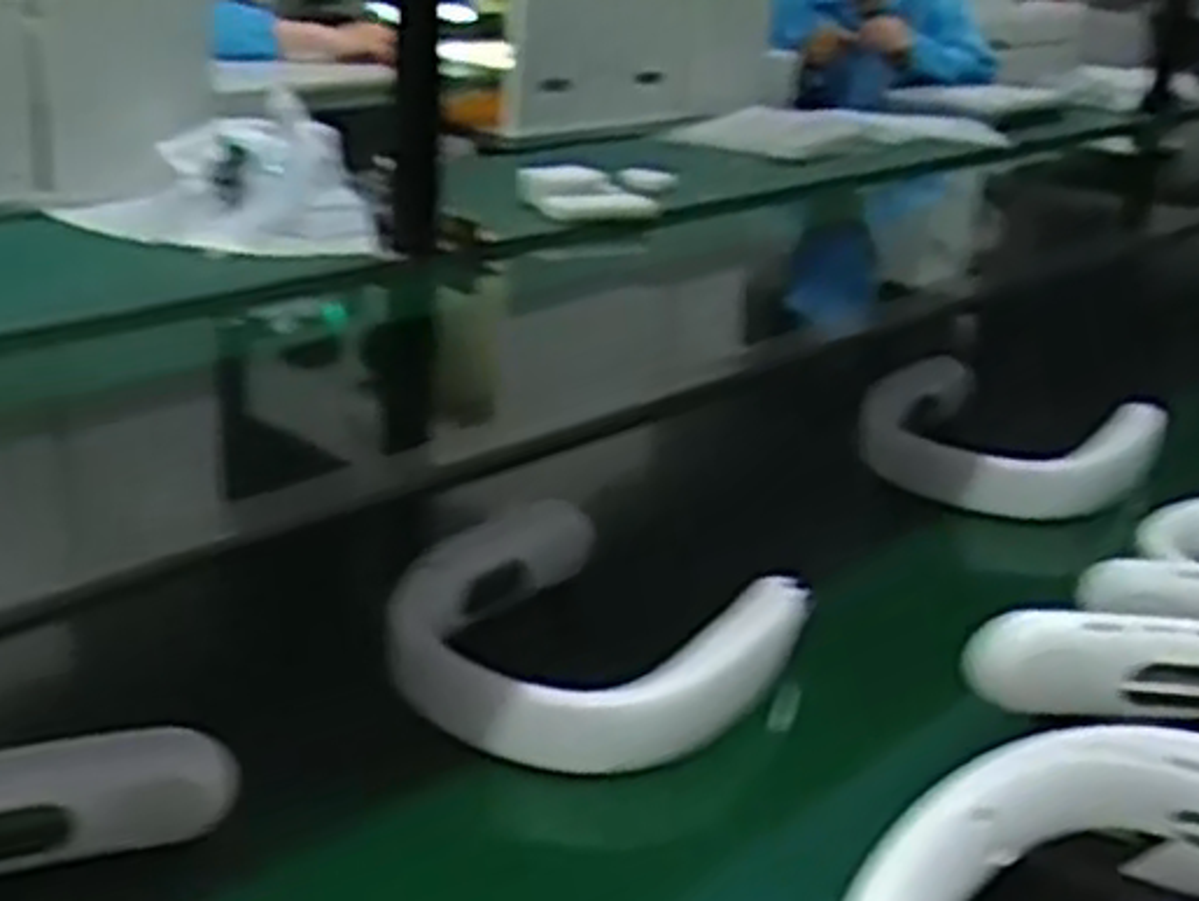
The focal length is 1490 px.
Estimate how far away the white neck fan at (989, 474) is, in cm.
108.5
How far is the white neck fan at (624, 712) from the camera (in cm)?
79.1
